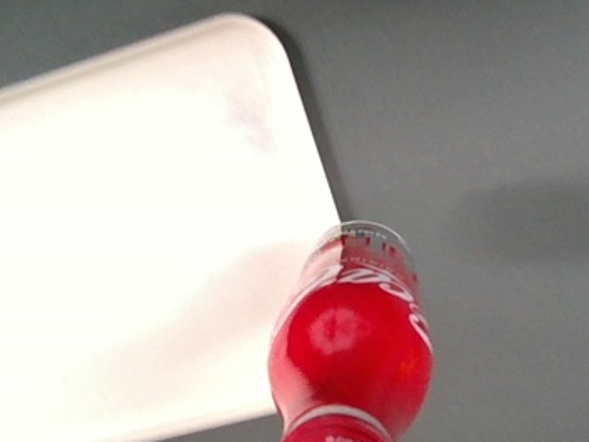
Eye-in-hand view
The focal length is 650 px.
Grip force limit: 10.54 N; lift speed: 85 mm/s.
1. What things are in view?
A red bottle with white lettering and a white tray on a grey surface.
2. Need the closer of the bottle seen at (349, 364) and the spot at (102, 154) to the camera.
bottle seen at (349, 364)
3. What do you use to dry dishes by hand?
A tea towel
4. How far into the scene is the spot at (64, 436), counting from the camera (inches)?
20.2
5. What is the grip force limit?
10.54 N
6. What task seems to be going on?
It looks like an item is being moved onto or off a tray.
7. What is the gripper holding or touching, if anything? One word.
Bottle
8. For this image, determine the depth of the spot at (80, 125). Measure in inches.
17.7
